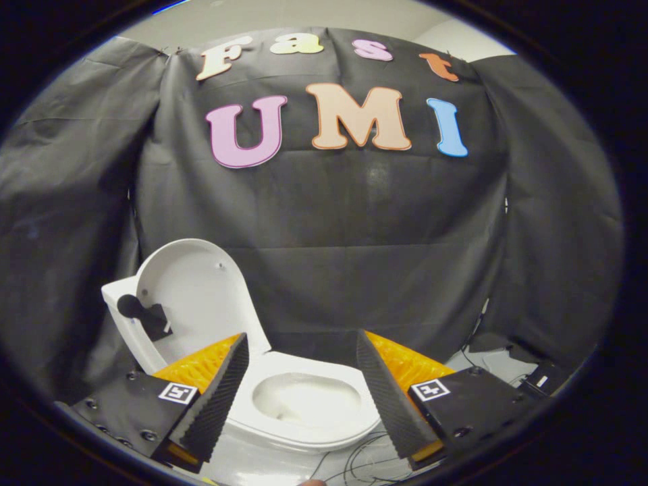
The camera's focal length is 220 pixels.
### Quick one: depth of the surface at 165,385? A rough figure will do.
6 centimetres

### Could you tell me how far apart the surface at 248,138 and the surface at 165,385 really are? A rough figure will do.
79 centimetres

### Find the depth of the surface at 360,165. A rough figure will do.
67 centimetres

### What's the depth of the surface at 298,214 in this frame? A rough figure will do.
71 centimetres

